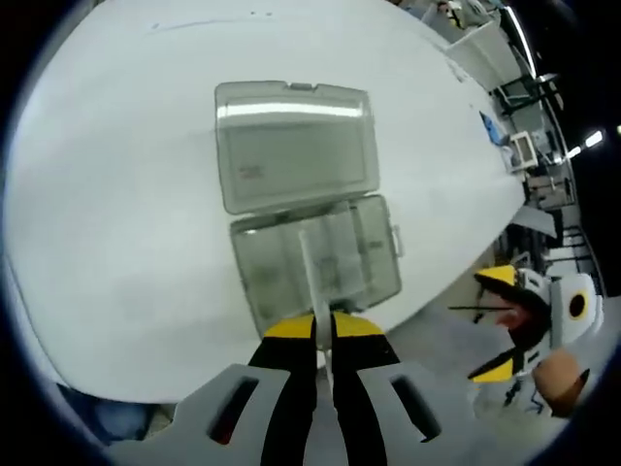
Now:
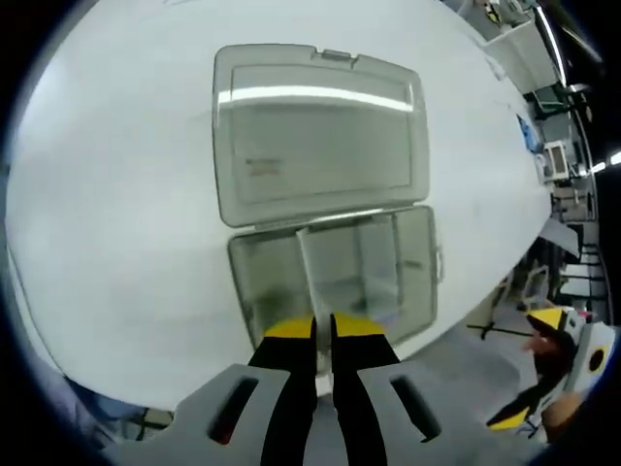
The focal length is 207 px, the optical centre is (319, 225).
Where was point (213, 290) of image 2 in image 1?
[214, 274]
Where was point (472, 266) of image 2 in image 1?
[437, 249]
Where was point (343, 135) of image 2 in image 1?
[308, 146]
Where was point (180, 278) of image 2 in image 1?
[186, 266]
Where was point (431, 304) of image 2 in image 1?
[395, 275]
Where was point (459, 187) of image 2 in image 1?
[416, 181]
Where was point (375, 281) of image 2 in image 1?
[344, 260]
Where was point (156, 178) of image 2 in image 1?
[163, 185]
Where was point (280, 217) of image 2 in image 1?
[267, 207]
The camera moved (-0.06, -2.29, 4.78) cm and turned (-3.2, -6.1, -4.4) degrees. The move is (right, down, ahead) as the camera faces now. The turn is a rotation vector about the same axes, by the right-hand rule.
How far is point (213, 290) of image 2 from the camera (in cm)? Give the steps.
In image 1: (214, 274)
Lens distortion: too large to triangulate
Depth by eye ≈ 14.9 cm
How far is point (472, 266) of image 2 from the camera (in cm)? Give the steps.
In image 1: (437, 249)
Lens distortion: too large to triangulate
Depth by eye ≈ 25.8 cm
